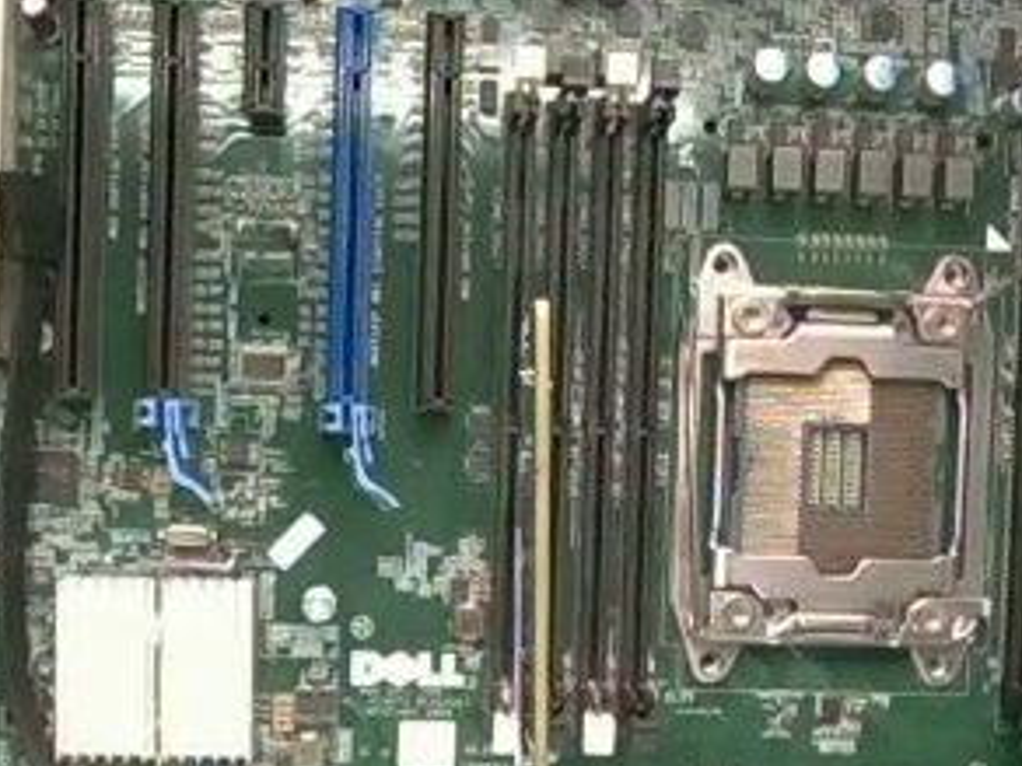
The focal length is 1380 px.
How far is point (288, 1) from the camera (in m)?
0.316
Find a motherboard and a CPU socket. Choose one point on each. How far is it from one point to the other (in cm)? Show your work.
Motherboard: pixel (698, 134), depth ≈ 32.4 cm
CPU socket: pixel (838, 410), depth ≈ 32.7 cm
Offset across the image ≈ 7.3 cm
Depth offset = 32.7 − 32.4 = 0.3 cm
Straight-line distance = √(offset across the image² + depth offset²) = √(7.3² + 0.3²) = 7.3 cm
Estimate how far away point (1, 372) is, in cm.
31.3
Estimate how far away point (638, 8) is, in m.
0.322
